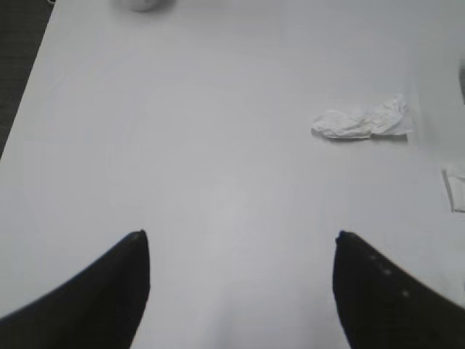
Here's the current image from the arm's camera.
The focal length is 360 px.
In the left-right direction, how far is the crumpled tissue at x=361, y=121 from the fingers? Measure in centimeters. right 13.0cm
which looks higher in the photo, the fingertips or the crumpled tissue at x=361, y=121 the crumpled tissue at x=361, y=121
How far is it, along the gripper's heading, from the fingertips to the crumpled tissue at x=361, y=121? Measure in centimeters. 27.0cm
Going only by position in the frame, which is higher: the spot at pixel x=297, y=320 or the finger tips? the finger tips
